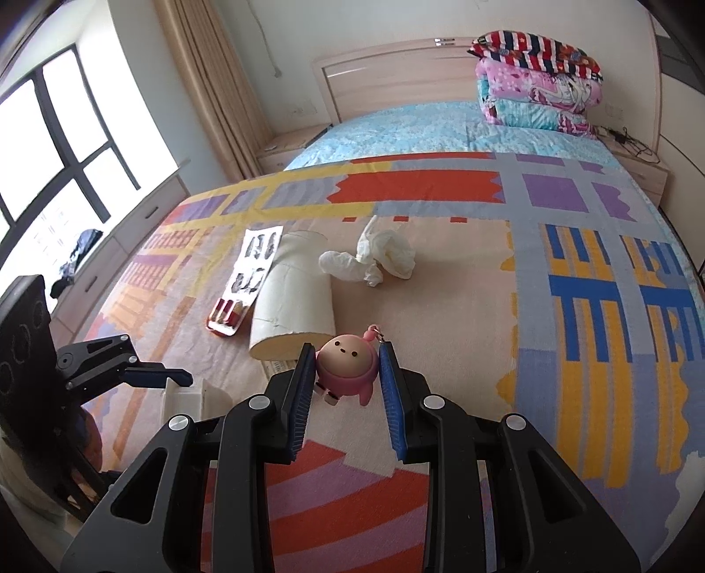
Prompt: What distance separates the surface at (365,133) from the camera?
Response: 123.6cm

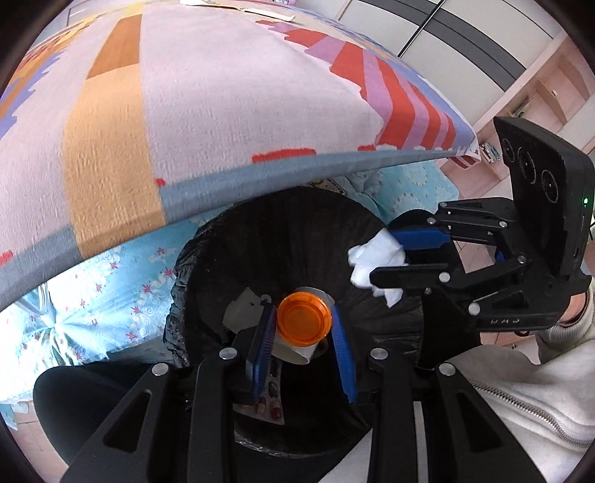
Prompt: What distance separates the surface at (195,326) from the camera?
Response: 13.9cm

